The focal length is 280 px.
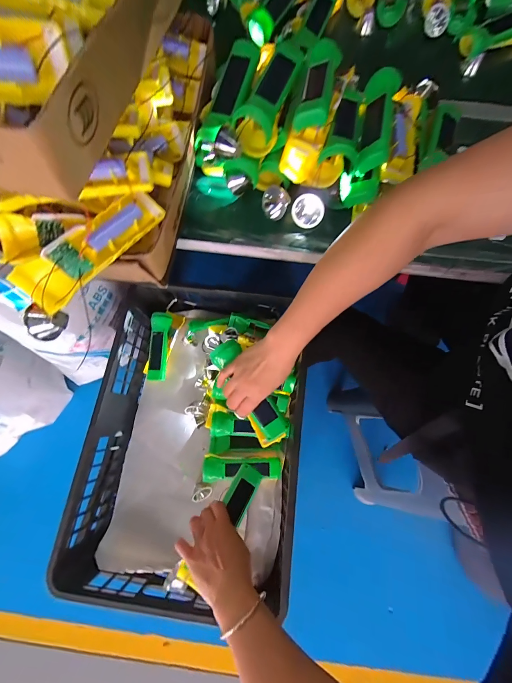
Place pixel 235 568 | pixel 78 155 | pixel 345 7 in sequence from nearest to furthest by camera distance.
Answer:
pixel 78 155, pixel 235 568, pixel 345 7

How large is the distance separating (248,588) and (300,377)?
36.2 cm

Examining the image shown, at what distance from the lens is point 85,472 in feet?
1.721

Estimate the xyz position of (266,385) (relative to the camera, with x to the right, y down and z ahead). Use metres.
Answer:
(0.014, 0.061, 0.383)

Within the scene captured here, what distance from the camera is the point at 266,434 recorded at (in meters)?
0.415

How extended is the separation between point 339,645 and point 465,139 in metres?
1.305

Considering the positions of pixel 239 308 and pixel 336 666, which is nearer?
pixel 239 308

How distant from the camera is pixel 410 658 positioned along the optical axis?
2.613 feet

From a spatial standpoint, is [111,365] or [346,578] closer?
[111,365]

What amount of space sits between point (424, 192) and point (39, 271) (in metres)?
0.369

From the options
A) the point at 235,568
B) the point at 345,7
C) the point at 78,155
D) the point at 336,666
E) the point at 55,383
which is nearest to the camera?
the point at 78,155

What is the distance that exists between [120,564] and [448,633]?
95.8cm

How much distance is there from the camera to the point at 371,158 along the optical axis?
34.4 cm

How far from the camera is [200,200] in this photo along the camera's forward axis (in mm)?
422

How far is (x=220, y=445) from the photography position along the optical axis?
0.633 meters

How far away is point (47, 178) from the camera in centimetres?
20.8

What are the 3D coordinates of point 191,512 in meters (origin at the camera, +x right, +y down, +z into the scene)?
(-0.140, 0.369, 0.596)

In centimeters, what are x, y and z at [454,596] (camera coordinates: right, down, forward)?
(59.7, 76.5, 82.9)

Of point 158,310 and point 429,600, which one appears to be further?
point 429,600

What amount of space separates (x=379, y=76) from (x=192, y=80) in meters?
0.264

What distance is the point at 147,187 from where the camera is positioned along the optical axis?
0.299 meters

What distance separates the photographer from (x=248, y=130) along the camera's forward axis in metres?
0.372

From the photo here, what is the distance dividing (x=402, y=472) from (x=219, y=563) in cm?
51.7
